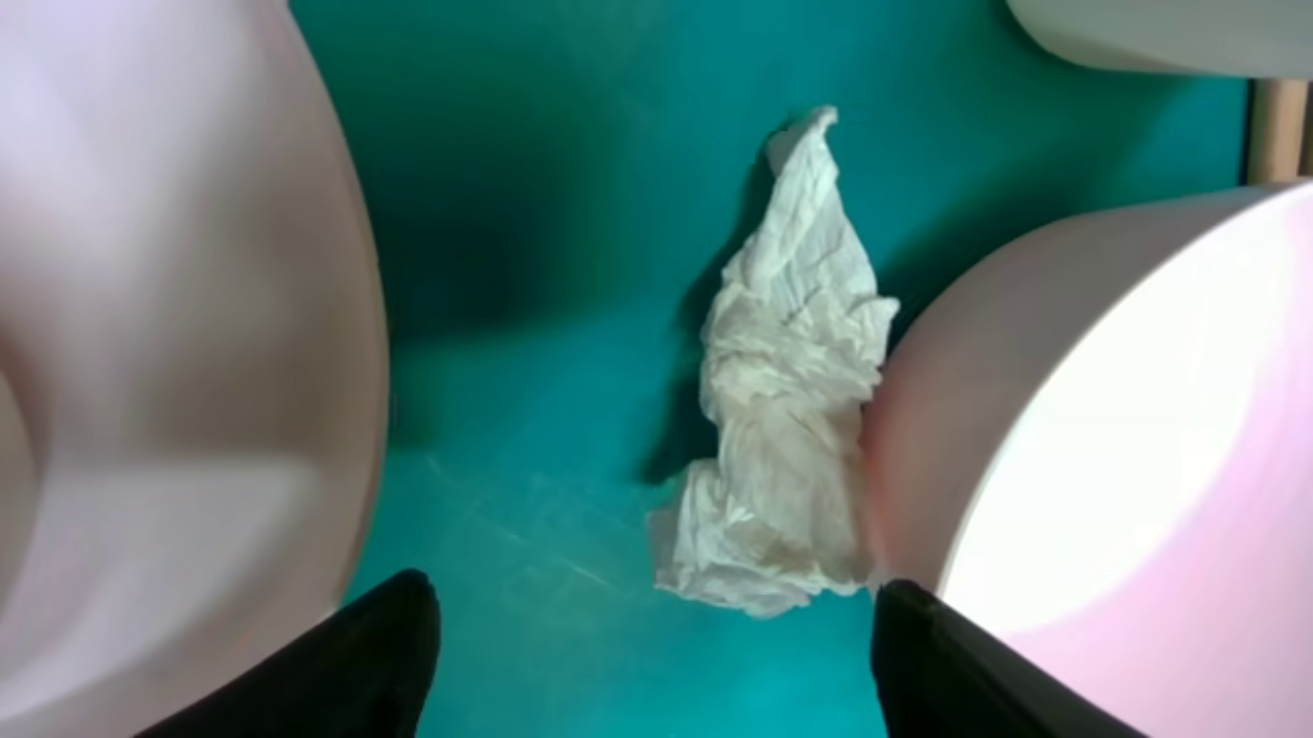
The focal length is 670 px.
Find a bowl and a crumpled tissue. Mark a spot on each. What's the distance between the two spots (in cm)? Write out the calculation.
Bowl: at (1108, 411), depth ≈ 14.0 cm
Crumpled tissue: at (780, 390), depth ≈ 10.9 cm
Difference across the image ≈ 7.6 cm
Depth difference = 14.0 - 10.9 = 3.1 cm
Straight-line distance = √(difference across the image² + depth difference²) = √(7.6² + 3.1²) = 8.2 cm
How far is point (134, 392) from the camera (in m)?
0.10
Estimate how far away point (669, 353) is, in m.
0.12
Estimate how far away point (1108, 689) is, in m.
0.14
